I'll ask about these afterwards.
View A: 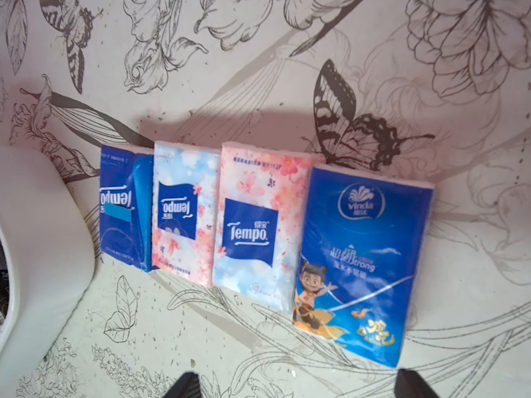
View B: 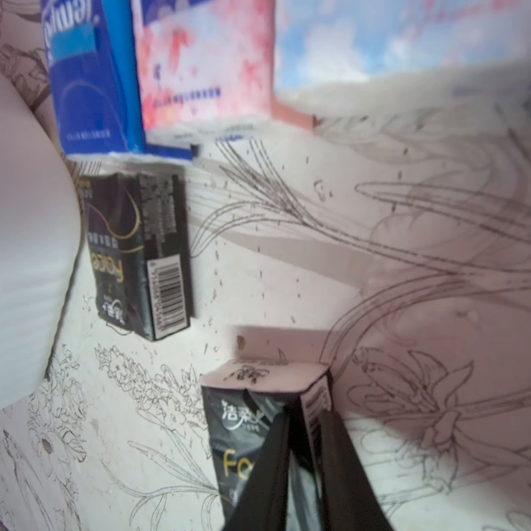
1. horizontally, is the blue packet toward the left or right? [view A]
right
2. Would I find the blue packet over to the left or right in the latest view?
left
